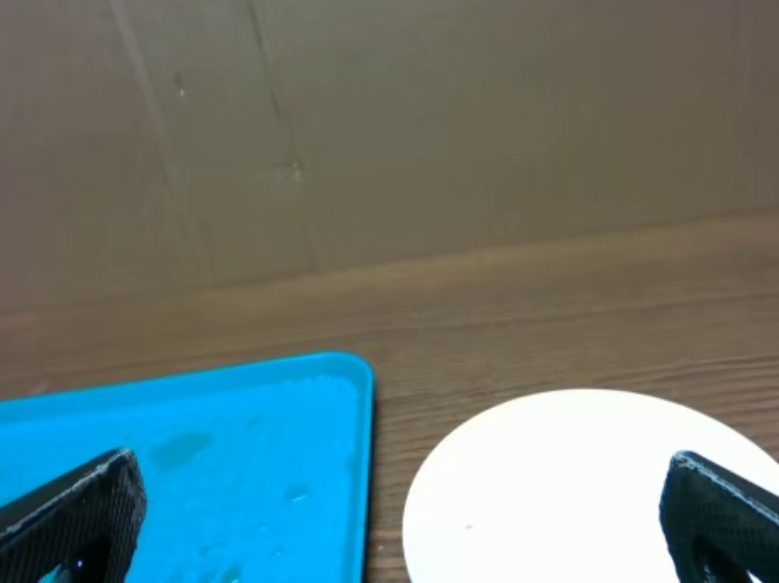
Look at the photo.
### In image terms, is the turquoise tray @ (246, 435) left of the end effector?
yep

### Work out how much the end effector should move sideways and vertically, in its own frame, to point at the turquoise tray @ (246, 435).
left by 112 mm, then down by 193 mm

